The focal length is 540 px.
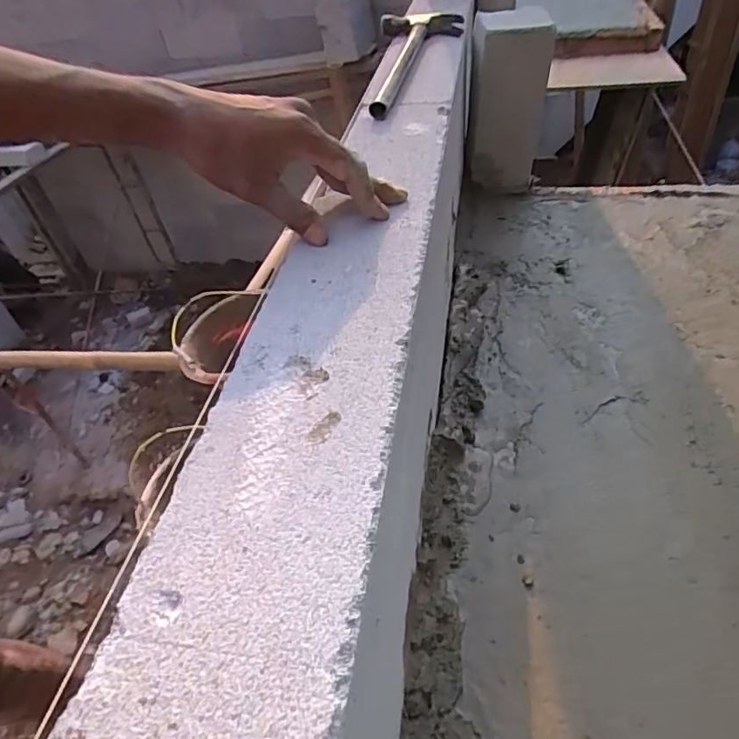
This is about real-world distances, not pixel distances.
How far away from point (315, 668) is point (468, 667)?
0.247 m

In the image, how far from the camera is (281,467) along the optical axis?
0.255 meters

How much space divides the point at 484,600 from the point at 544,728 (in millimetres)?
92

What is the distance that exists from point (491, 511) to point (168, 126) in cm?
39.3

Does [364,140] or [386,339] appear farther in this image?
[364,140]

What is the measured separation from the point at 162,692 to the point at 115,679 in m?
0.020

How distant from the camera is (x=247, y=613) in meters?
0.208

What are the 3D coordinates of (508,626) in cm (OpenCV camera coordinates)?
(10.7, 19.7, 41.2)

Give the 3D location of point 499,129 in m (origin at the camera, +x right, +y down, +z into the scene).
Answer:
(0.219, -0.404, 0.892)

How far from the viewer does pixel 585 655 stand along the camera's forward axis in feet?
1.276

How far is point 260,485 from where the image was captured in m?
0.250

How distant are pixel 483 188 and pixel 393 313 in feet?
2.234

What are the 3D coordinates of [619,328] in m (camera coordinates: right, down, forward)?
(0.300, -0.050, 0.637)

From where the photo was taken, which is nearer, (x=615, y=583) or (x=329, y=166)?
(x=329, y=166)

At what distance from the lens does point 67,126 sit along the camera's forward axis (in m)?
0.354

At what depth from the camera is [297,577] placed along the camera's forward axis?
0.709 feet

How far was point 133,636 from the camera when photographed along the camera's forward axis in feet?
0.680

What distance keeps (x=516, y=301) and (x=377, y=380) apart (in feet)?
1.476

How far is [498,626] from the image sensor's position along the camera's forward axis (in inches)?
16.28

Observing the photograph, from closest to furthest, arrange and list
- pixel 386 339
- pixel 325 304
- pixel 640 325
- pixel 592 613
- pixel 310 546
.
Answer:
1. pixel 310 546
2. pixel 386 339
3. pixel 325 304
4. pixel 592 613
5. pixel 640 325

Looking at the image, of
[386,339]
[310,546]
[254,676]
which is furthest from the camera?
[386,339]

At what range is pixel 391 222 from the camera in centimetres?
40.3

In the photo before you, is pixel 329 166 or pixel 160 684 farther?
pixel 329 166
